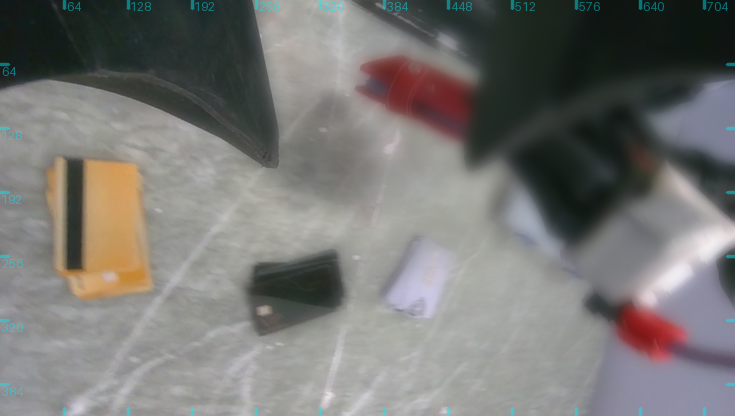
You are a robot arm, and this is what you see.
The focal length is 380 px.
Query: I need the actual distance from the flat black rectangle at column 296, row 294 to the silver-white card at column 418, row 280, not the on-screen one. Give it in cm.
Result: About 14.6 centimetres.
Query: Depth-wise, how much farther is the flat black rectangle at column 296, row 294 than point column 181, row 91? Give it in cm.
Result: About 31.3 centimetres.
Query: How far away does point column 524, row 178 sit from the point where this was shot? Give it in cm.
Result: About 24.8 centimetres.
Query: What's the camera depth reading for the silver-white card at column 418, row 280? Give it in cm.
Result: About 44.5 centimetres.
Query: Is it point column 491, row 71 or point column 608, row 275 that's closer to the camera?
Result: Point column 491, row 71.
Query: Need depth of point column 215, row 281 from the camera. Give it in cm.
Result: About 35.9 centimetres.
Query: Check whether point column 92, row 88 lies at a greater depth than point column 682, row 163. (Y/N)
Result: Y.
